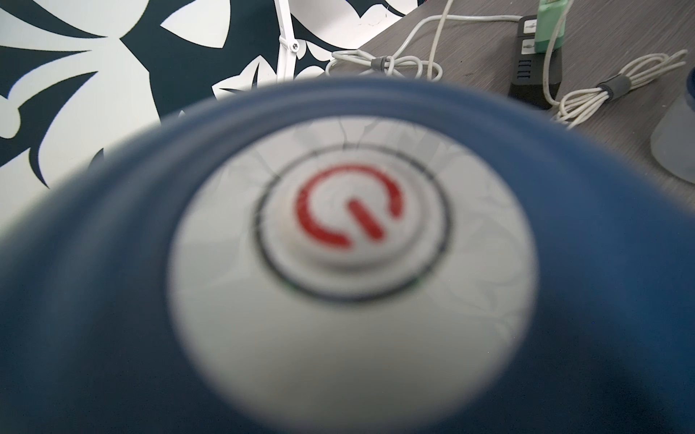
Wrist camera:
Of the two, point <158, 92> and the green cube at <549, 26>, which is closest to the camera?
The green cube at <549, 26>.
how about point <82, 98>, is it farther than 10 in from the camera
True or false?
True.
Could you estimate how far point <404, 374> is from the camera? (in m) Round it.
About 0.08 m.
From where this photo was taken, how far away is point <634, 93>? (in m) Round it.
About 0.27 m.
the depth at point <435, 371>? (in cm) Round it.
About 9 cm.
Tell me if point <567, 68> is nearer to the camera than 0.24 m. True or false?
False.
